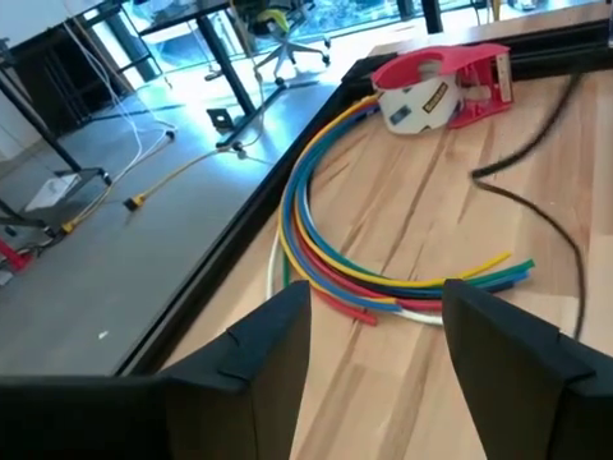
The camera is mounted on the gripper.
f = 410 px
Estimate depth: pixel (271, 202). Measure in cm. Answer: 41.9
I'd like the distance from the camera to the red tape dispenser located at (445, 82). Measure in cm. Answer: 38.3
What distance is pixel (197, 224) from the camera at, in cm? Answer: 212.3
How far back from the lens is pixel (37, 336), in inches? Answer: 75.7
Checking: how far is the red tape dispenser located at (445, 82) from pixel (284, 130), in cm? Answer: 228.1
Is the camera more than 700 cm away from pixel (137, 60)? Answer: no
